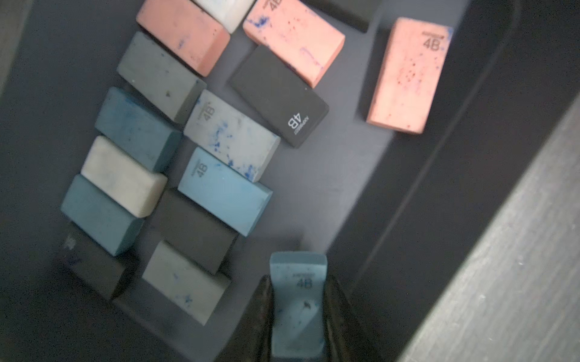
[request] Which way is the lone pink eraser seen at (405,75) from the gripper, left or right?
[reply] Right, I think.
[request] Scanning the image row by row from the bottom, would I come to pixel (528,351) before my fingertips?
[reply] Yes.
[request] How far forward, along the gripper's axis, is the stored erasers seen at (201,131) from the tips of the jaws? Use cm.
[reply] Close to 3.9cm.
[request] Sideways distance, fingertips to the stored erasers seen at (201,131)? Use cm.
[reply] From here, 4.8cm to the left.
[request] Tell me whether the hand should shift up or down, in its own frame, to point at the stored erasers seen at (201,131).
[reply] It's up in the gripper's frame.
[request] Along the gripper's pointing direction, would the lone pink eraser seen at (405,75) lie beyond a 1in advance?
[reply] Yes.
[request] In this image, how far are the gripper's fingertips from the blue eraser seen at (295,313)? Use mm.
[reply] Something like 11mm.
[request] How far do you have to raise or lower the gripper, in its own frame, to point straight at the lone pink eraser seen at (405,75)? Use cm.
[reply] You'd move 8.4cm up.
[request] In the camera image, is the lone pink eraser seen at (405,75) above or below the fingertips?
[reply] The lone pink eraser seen at (405,75) appears above the fingertips in the camera image.
